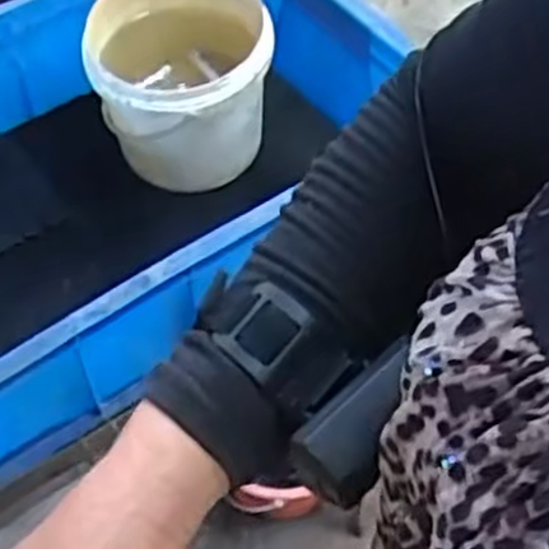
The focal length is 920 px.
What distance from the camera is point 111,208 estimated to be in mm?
856

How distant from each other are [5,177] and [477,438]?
26.52 inches

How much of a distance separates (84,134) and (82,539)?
24.49 inches

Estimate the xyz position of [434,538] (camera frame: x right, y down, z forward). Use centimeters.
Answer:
(4.6, 7.6, 28.5)

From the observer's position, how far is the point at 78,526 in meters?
0.34

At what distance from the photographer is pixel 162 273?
638 millimetres

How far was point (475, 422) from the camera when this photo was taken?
0.28 m

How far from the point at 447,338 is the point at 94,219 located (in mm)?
594

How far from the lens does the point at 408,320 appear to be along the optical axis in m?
0.38

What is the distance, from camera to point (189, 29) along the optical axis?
85.1cm

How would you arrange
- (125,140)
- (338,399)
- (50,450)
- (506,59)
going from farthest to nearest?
1. (125,140)
2. (50,450)
3. (338,399)
4. (506,59)

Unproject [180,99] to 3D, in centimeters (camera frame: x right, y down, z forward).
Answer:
(-7.5, -14.0, 72.9)

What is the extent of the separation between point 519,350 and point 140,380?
48.8 centimetres

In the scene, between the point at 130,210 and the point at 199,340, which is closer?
the point at 199,340

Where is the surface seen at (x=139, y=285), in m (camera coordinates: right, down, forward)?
(-0.093, 0.008, 0.630)

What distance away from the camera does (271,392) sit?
1.248 ft

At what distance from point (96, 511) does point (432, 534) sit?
0.13m

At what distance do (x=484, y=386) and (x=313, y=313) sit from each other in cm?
11.6

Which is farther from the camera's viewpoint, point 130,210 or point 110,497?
point 130,210

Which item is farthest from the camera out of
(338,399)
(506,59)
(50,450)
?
(50,450)

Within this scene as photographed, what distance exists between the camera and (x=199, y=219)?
855mm

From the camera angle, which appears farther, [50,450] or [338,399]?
[50,450]

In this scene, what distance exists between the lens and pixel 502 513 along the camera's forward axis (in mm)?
265
